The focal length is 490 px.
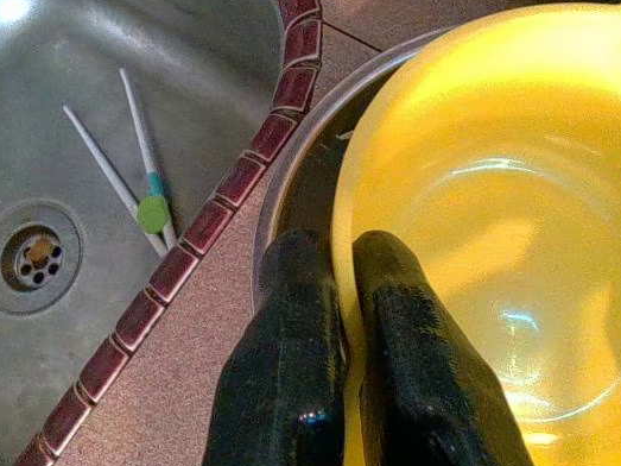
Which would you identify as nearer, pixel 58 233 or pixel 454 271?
pixel 454 271

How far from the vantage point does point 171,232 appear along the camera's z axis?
0.329 m

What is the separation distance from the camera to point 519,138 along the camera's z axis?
13.4 cm

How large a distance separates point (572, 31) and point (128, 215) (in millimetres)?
307

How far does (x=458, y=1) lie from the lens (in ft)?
0.572

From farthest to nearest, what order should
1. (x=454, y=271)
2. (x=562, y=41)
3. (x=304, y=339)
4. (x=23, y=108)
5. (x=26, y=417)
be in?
(x=23, y=108), (x=26, y=417), (x=454, y=271), (x=562, y=41), (x=304, y=339)

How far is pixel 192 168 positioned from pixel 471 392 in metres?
0.307

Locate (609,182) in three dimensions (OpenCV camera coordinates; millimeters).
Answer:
(85, -14, 136)

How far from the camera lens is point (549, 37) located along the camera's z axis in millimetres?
109

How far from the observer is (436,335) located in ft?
0.219

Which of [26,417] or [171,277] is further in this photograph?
[26,417]

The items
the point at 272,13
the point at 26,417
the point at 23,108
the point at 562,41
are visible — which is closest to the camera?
the point at 562,41

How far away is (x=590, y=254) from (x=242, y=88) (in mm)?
256

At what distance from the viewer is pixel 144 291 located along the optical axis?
0.534 feet

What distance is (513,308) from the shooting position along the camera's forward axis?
13.6cm

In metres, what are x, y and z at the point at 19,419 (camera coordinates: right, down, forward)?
(-0.200, 0.128, 0.322)

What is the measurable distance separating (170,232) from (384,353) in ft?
0.934

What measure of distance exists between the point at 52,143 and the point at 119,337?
0.880 ft

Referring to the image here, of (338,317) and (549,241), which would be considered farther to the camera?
(549,241)

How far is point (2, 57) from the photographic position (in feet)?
1.230

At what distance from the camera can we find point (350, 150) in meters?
0.088

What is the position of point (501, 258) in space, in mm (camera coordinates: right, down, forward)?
(54, 7, 137)

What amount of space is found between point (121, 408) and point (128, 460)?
0.016 metres
